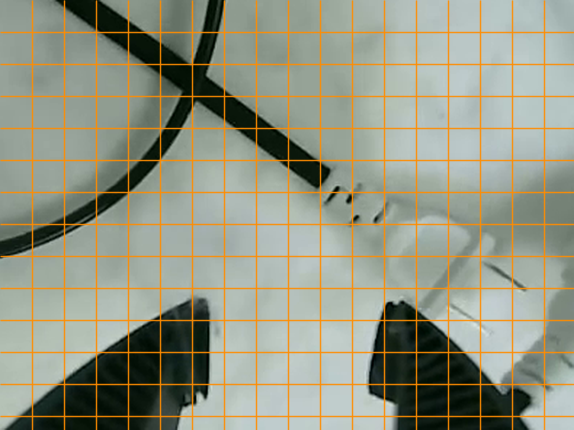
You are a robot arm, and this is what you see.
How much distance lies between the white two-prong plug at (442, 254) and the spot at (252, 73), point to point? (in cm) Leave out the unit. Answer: 6
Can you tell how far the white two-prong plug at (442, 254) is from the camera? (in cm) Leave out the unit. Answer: 16
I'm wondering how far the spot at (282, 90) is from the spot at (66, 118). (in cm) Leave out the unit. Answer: 5
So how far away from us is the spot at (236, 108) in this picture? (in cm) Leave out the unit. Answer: 14
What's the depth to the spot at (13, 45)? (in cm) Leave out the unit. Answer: 13
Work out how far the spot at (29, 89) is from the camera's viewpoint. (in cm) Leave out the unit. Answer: 13
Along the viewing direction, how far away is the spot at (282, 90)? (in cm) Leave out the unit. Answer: 14
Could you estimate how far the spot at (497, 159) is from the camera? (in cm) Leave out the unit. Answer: 15
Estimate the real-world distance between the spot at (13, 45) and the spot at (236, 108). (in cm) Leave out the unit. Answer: 5
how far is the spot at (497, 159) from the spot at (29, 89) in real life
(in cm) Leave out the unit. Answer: 10
